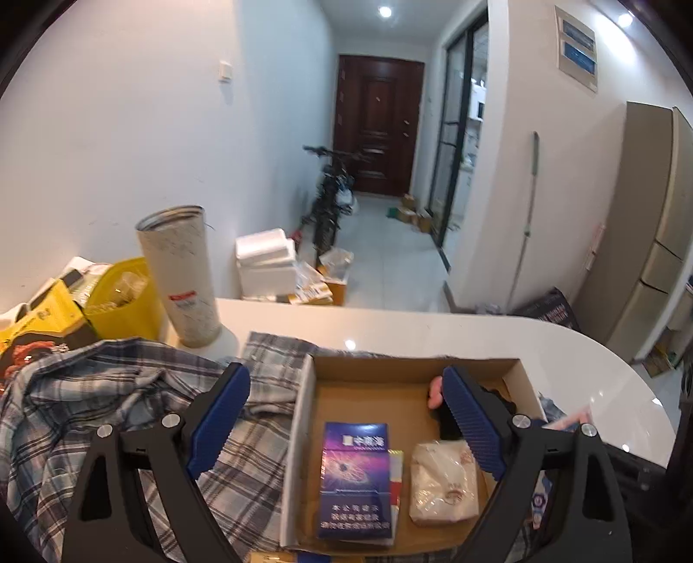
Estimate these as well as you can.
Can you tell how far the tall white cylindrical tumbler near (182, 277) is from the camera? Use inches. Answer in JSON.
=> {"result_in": 9.7}
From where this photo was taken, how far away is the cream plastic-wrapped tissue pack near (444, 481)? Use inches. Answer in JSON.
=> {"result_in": 6.6}
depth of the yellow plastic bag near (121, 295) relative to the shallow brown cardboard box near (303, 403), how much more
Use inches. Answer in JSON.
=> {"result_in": 2.2}
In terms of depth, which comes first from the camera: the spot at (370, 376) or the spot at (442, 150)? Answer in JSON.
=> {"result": "spot at (370, 376)"}
